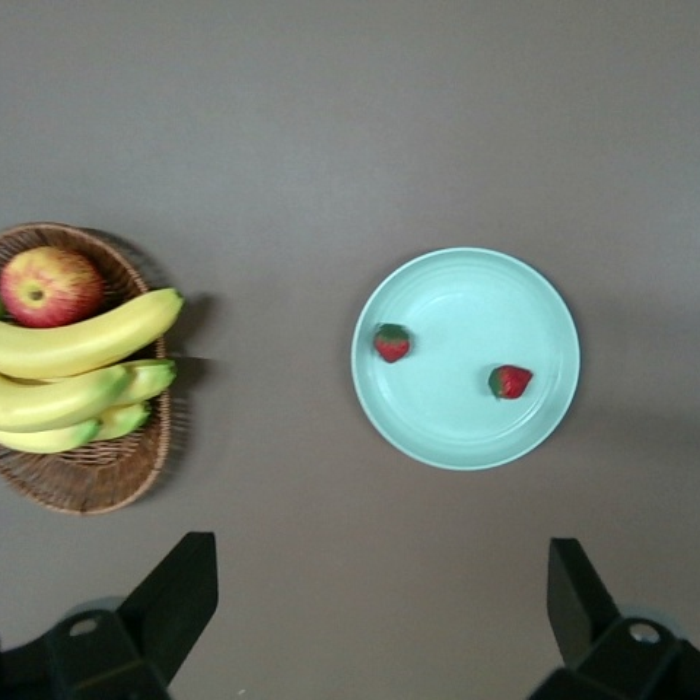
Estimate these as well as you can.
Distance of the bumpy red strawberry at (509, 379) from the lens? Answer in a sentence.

Looking through the camera, the bumpy red strawberry at (509, 379) is about 49.7 centimetres away.

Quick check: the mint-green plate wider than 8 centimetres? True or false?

True

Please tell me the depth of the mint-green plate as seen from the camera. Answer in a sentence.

The distance between the lens and the mint-green plate is 51.1 centimetres.

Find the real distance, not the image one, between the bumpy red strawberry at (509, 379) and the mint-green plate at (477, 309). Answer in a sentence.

The distance from the bumpy red strawberry at (509, 379) to the mint-green plate at (477, 309) is 6.9 centimetres.

